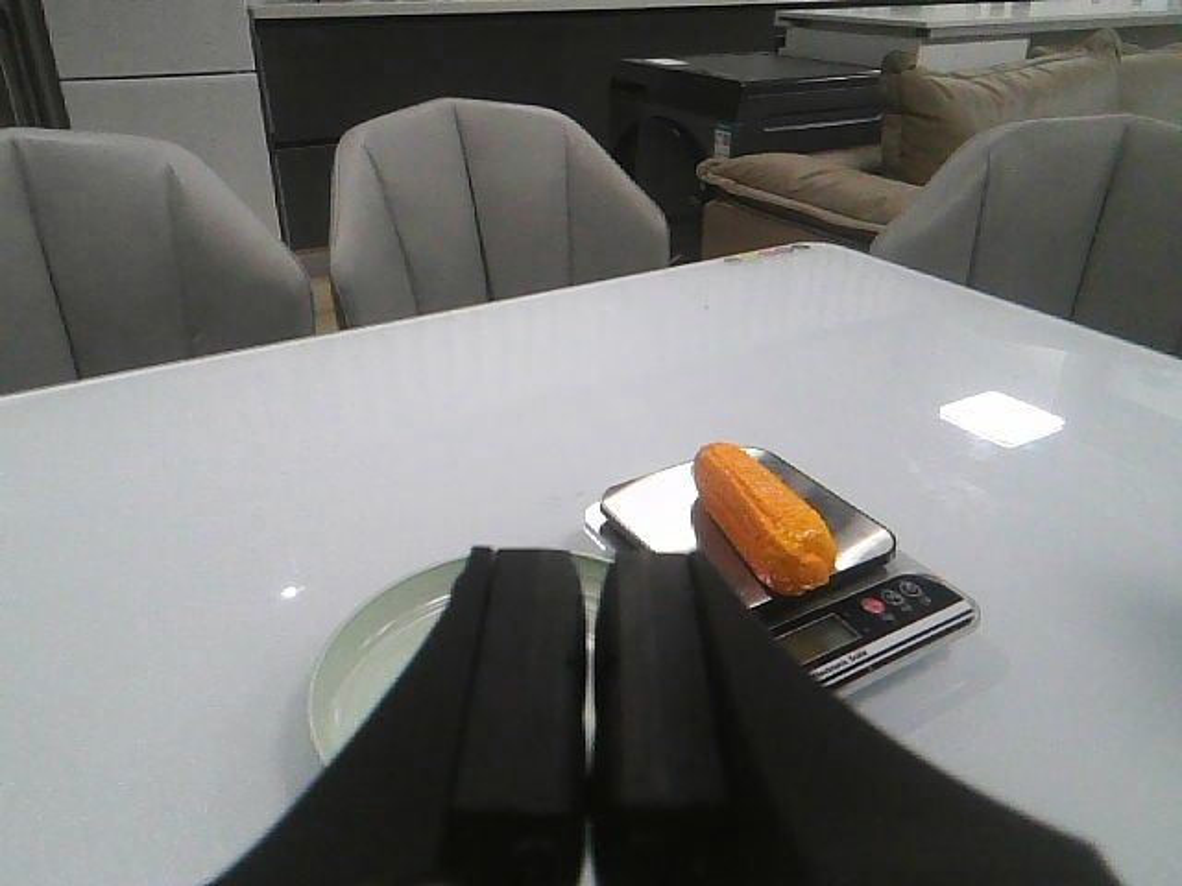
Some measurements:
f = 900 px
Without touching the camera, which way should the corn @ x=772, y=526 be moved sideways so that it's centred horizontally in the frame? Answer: left
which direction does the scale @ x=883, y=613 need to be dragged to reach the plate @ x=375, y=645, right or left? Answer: left
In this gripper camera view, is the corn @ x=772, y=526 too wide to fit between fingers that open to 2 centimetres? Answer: yes
